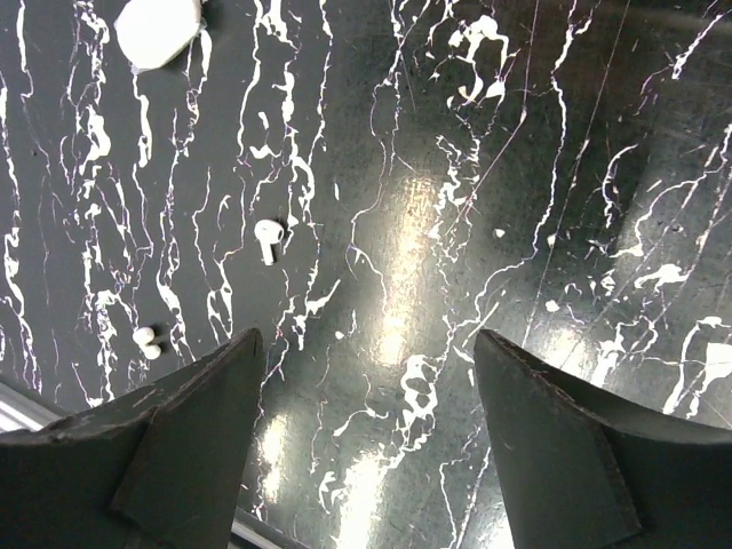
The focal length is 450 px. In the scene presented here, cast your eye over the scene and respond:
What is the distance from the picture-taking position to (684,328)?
0.22 m

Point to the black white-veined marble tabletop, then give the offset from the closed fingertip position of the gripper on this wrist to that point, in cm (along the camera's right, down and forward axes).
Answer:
(549, 173), offset (9.3, -7.4, 7.8)

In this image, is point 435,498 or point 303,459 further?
point 303,459

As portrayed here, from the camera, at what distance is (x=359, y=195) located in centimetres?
27.4

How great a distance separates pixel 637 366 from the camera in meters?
0.23

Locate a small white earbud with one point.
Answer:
[269, 237]

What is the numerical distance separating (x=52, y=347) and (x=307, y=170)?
1.186 feet

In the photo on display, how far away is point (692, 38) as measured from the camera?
19.2 centimetres

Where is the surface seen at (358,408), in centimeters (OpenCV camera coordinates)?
(-0.8, 9.0, 31.2)

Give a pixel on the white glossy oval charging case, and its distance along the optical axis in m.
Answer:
[160, 29], 0.286 m

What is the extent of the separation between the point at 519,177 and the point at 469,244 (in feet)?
0.15

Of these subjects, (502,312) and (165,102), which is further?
(165,102)

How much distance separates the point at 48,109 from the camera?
0.38 m

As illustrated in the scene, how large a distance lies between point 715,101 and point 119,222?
402 mm

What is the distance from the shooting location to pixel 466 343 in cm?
26.8

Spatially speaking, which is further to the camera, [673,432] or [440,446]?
[440,446]

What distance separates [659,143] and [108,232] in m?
0.40

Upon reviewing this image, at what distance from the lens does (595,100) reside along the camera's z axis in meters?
0.21

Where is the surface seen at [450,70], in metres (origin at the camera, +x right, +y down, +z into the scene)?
(0.042, -0.111, 0.236)

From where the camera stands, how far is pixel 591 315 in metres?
0.23
